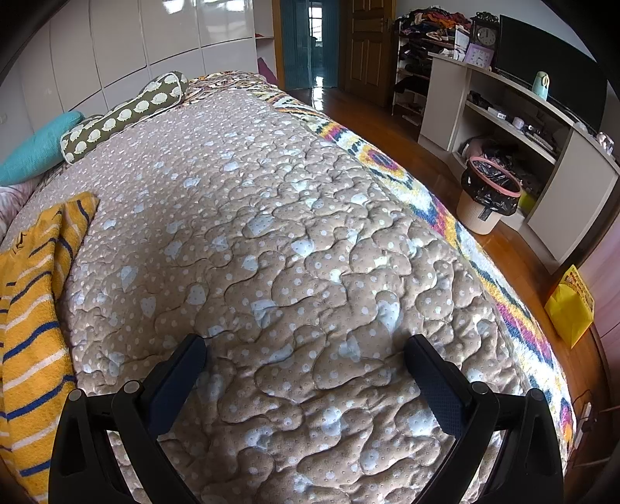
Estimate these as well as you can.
Input: what is distance of the beige quilted bedspread @ x=295, y=240 to the camera
(in m)
Output: about 0.139 metres
Input: Does the surface at x=426, y=378 appear deeper in the image than the bin @ x=486, y=198? Return a boolean.
Output: false
Input: Would the surface at x=474, y=107 be more than 0.4 metres from the camera in this shot? Return a boolean.
Output: true
Input: Guess how far the green bolster @ x=128, y=113 is from the lens. (in m)
Output: about 0.402 metres
Input: Tell me how far into the scene the surface at x=131, y=341 sits, measured from the camera. (in m)
Output: about 0.104 metres
Input: Camera-to-surface at x=338, y=87 range in m?
Output: about 2.414 metres
Input: Camera-wise, the surface at x=490, y=199 or the surface at x=361, y=163, which is closer?
Output: the surface at x=361, y=163
Input: Could you estimate how far the surface at x=504, y=196 is from the camera in m?
Output: about 0.664 metres
